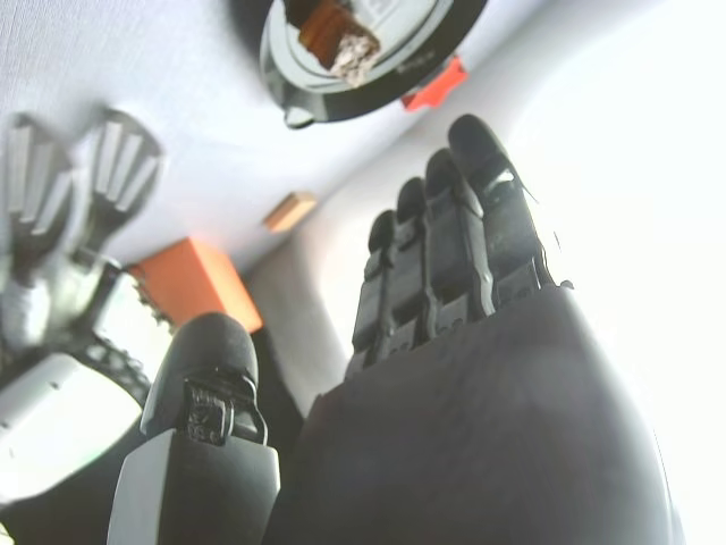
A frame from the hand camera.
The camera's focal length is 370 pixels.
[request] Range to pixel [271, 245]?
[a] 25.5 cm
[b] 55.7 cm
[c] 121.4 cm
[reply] [b]
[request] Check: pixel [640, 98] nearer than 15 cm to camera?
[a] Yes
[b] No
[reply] [b]
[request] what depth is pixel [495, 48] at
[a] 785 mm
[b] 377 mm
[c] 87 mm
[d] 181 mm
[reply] [b]
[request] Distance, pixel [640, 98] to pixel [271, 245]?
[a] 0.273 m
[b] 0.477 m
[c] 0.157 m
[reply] [b]
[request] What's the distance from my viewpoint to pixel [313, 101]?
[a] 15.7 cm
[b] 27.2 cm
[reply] [b]
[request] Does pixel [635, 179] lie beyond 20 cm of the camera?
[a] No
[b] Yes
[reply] [b]
